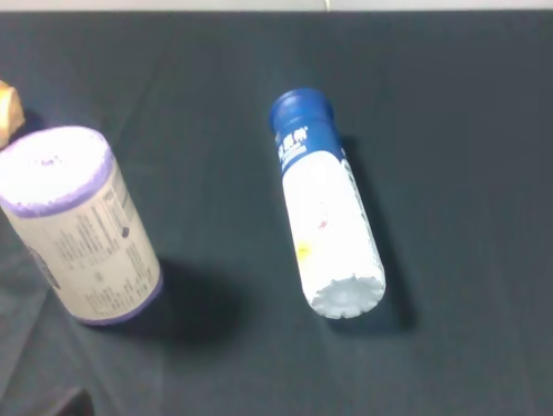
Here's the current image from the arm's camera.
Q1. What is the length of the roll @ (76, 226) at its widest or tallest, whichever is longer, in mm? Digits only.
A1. 127

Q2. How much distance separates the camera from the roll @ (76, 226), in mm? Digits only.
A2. 355

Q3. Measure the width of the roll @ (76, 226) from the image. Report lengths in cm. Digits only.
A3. 6.0

